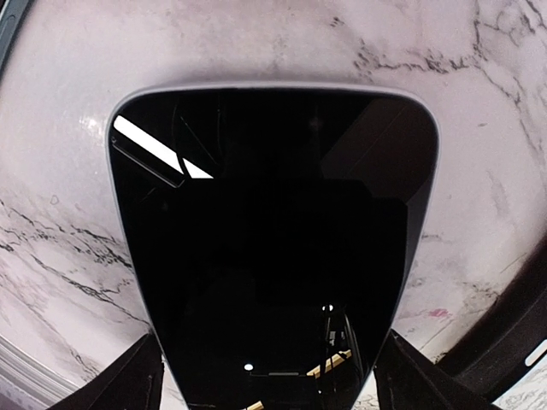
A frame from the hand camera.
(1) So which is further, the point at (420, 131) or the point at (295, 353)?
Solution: the point at (295, 353)
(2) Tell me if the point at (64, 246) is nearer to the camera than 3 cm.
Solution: no
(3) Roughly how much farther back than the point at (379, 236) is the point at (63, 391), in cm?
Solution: approx. 4.8 cm
